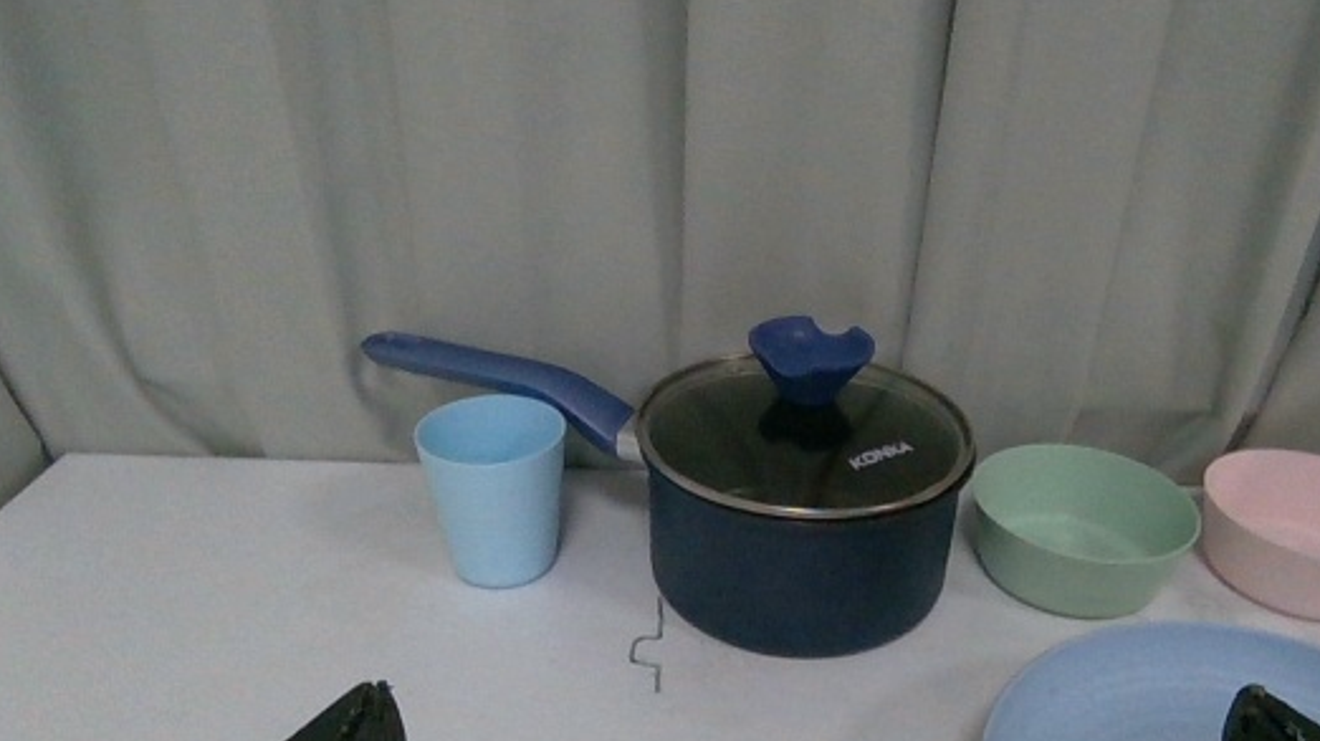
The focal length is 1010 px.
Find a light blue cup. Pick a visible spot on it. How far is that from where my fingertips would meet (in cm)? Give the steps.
Where the fingertips would meet: at (788, 692), depth ~ 10.2 cm
Light blue cup: at (474, 484), depth ~ 49.7 cm
Ahead = object depth - fingertip depth = 49.7 - 10.2 = 39.5 cm
Right of the fingertips ~ -12.0 cm
Down from the fingertips ~ -1.9 cm
Straight-line distance = sqrt(ahead**2 + right**2 + down**2) = sqrt(39.5**2 + (-12.0)**2 + (-1.9)**2) = 41.3 cm
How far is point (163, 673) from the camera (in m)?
0.486
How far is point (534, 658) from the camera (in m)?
0.497
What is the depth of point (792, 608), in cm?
48.0
